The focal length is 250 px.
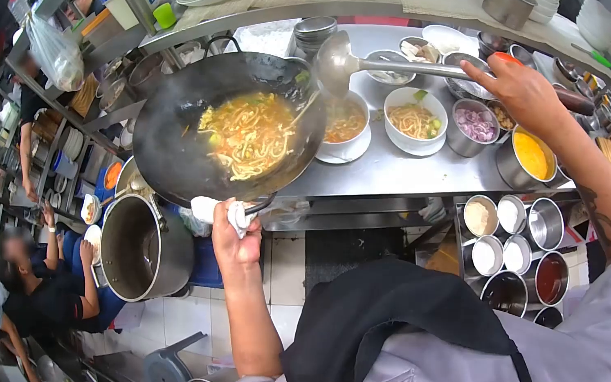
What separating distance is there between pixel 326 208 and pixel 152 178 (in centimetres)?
73.3

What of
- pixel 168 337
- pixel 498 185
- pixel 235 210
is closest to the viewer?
pixel 235 210

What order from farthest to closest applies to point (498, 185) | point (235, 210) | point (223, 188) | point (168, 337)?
1. point (168, 337)
2. point (498, 185)
3. point (223, 188)
4. point (235, 210)

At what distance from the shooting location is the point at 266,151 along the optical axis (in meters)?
0.560

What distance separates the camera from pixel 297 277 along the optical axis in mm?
1395

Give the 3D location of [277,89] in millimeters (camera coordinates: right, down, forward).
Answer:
(-80, -268, 633)

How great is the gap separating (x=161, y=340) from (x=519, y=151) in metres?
2.216

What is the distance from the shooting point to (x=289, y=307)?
1.324m

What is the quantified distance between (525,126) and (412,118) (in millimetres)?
440

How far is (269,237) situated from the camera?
1460mm

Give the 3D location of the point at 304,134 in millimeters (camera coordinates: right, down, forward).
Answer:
(-4, -124, 546)

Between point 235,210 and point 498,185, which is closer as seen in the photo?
point 235,210

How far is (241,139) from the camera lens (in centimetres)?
58.2

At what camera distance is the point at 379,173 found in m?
0.697

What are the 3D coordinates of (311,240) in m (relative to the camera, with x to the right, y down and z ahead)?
(0.032, 0.284, 1.436)

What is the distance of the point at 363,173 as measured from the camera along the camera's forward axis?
0.701 metres

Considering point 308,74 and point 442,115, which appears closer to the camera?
point 308,74

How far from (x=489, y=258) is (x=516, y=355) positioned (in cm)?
56.8

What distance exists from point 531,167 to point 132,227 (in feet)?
4.885

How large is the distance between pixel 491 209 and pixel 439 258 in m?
0.368

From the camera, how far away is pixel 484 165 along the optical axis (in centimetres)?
65.4

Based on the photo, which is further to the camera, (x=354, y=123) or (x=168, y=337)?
(x=168, y=337)

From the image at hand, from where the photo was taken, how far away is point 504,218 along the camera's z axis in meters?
0.594
